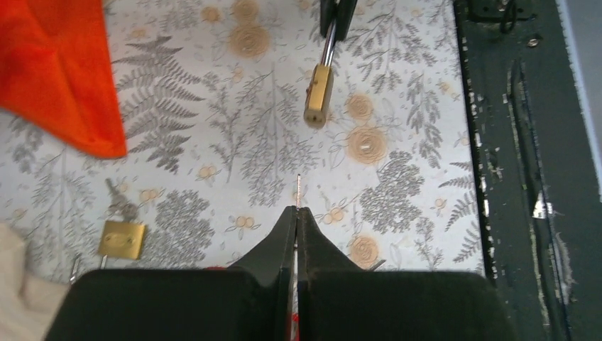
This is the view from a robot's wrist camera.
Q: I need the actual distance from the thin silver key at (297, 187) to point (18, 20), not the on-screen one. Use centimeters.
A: ~29.4 cm
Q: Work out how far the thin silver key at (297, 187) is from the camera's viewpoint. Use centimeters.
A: 29.8 cm or so.
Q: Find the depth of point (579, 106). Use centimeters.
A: 32.5 cm.
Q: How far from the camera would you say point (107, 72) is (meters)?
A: 0.315 m or so.
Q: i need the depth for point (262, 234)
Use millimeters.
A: Depth: 287 mm.
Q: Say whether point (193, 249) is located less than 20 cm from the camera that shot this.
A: No
